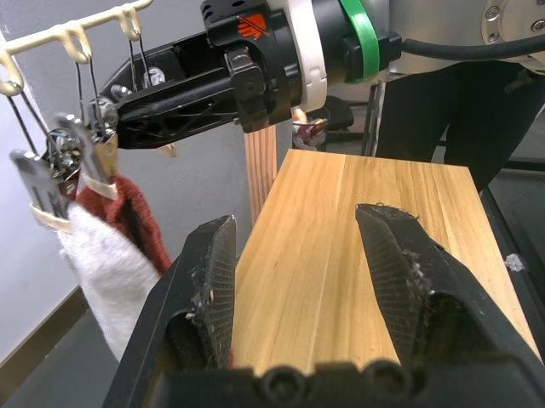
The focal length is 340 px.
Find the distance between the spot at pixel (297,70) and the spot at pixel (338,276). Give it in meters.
about 0.257 m
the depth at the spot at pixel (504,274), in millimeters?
about 346 mm
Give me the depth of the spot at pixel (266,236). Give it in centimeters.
about 40.2 cm
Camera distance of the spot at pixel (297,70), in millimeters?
about 145 mm
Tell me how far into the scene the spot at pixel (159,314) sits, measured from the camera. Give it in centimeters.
about 6.4 cm
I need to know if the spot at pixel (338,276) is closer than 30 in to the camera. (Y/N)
Y
